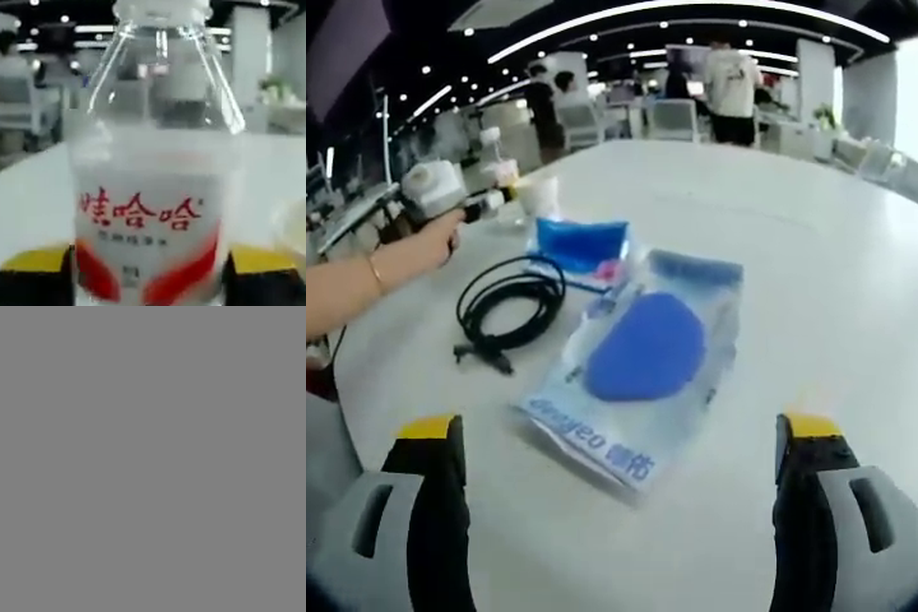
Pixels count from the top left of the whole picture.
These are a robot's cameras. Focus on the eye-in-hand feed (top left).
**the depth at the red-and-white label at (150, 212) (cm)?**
7.8

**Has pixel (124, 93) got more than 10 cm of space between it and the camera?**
No

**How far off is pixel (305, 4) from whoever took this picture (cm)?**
434.9

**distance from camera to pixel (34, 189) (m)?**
0.337

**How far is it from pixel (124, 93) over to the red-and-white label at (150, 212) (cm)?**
3.5

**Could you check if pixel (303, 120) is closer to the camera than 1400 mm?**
No

